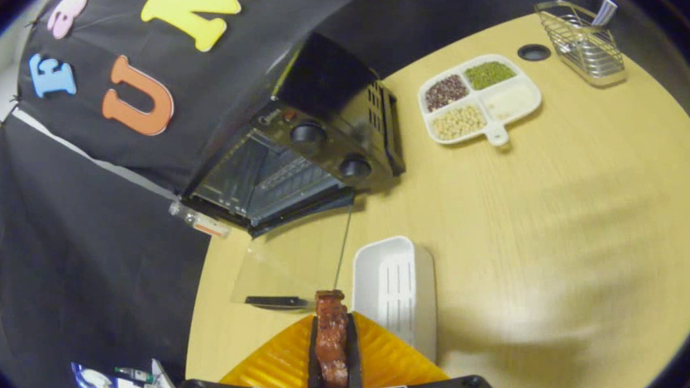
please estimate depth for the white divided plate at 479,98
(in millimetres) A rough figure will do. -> 287
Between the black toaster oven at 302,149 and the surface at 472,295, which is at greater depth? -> black toaster oven at 302,149
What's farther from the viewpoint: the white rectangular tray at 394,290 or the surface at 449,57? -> surface at 449,57
